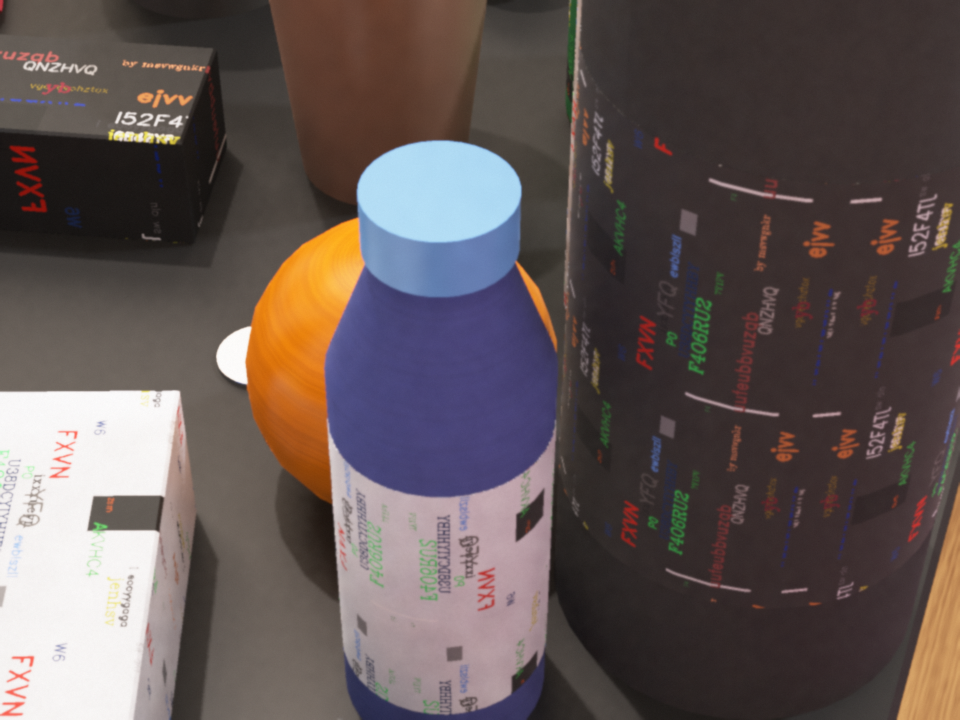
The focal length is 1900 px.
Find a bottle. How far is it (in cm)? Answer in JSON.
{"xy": [442, 445], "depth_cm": 36.0}
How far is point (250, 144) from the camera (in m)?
0.595
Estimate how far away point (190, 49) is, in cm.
56.6
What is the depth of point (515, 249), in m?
0.350
